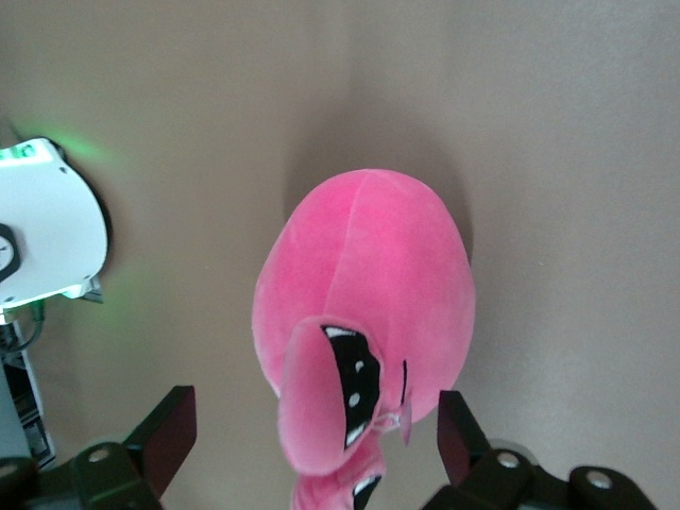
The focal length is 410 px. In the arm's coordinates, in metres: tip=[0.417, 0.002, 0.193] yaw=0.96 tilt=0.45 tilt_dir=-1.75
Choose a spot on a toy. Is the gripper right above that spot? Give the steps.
Toy: at (363, 320)
Where the gripper would land: (322, 408)
Error right in the image ≈ 0.002 m
Error up in the image ≈ 0.022 m
Image right, in the arm's axes = (cos(yaw), sin(yaw)) = (cos(0.96), sin(0.96)) = (0.574, 0.819)
Image up, in the arm's axes = (-sin(yaw), cos(yaw)) = (-0.819, 0.574)
Move = error right × image right + error up × image up = 0.002 × (0.574, 0.819) + 0.022 × (-0.819, 0.574) = (-0.017, 0.014) m
Target = tip + move = (0.417, 0.002) + (-0.017, 0.014) = (0.400, 0.016) m
Distance to move = √((-0.017)² + 0.014²) = 0.022 m
Lined up (within 0.02 m)? 0.022 ≥ 0.02, so no
